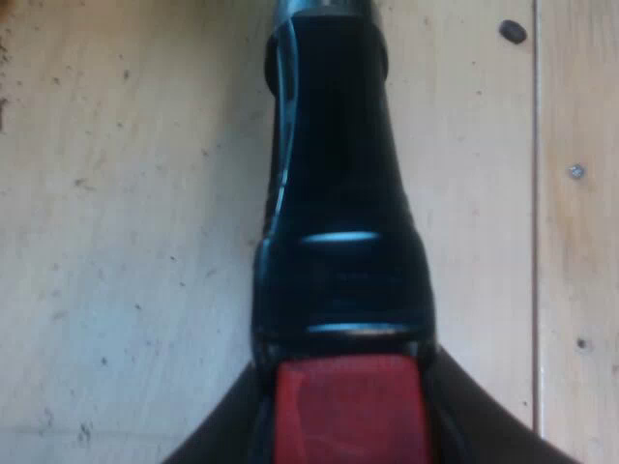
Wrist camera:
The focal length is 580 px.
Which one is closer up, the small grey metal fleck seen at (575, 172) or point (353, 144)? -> Point (353, 144)
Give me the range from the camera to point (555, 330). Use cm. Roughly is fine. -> 22 cm
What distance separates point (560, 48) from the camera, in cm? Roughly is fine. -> 26 cm
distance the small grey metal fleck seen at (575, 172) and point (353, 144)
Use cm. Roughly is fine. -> 17 cm
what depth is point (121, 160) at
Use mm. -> 239 mm
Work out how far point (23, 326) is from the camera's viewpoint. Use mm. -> 215 mm
